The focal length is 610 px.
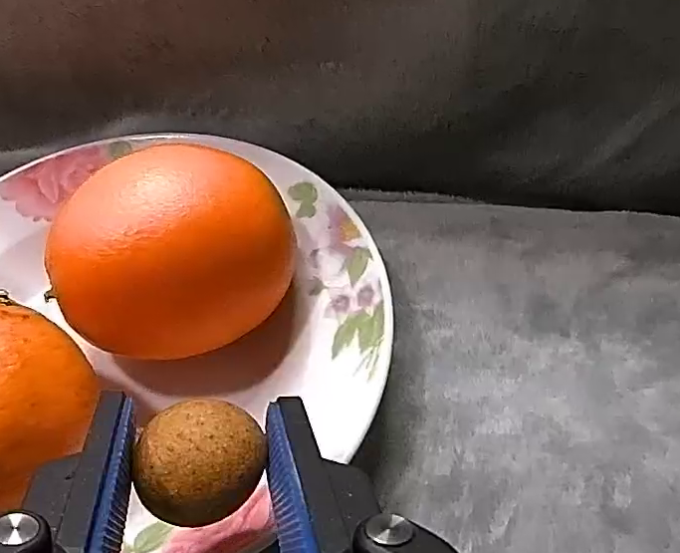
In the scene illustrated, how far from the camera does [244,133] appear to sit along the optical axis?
242 millimetres

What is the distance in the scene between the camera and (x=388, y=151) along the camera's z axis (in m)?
0.240

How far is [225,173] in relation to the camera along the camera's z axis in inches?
6.60

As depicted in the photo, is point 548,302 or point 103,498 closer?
point 103,498

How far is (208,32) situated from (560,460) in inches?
7.39

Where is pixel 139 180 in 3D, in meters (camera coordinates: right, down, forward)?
(-0.055, -0.027, 0.162)

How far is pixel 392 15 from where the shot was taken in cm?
19.8

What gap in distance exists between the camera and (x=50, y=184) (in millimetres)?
221

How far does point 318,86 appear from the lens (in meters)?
0.223

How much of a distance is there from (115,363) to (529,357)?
137 mm

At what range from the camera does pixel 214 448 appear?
4.26 inches

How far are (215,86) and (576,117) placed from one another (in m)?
0.141

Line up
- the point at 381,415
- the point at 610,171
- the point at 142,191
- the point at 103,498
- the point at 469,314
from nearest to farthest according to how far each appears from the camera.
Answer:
the point at 103,498, the point at 142,191, the point at 381,415, the point at 469,314, the point at 610,171

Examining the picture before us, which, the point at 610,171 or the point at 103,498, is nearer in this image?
the point at 103,498

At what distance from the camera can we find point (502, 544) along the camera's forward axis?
157 mm

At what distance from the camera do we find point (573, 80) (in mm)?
205

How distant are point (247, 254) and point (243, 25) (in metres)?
0.093

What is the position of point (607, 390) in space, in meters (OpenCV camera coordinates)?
(0.090, 0.037, 0.187)

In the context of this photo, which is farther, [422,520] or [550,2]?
[550,2]

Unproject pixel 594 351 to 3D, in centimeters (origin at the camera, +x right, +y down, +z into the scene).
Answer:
(8.9, 2.5, 19.7)

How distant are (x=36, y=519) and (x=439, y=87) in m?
0.193

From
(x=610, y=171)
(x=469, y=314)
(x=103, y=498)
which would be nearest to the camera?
(x=103, y=498)

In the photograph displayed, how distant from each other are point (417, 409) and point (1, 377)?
0.120 m
